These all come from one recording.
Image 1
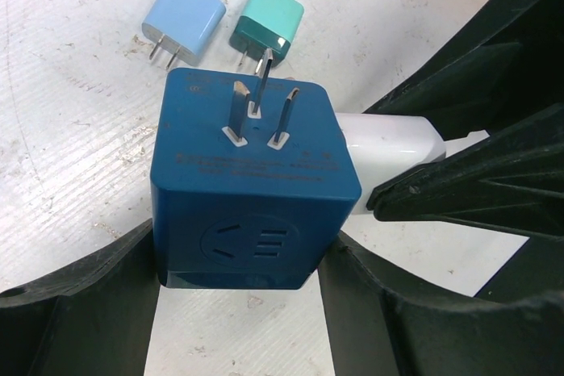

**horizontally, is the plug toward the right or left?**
left

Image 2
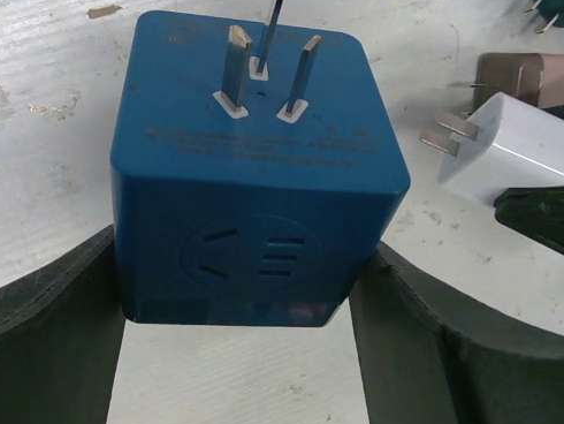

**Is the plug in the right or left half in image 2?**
right

